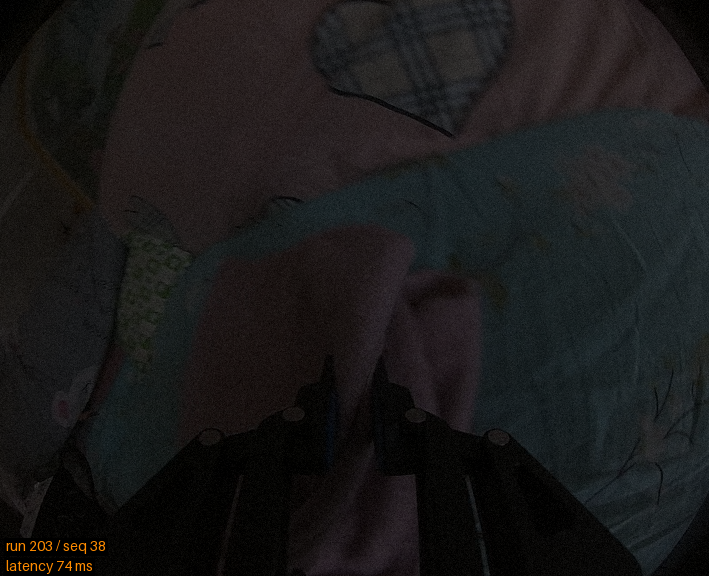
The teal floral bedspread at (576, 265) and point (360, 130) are 0.23 m apart.
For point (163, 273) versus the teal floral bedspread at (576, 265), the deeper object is point (163, 273).
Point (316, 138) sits 0.26 m from the camera.
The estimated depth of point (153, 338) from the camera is 0.50 m.
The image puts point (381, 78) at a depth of 0.19 m.
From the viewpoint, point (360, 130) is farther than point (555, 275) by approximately 0.12 m.
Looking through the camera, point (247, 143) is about 0.28 m away.
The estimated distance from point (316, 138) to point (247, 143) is 0.09 m.
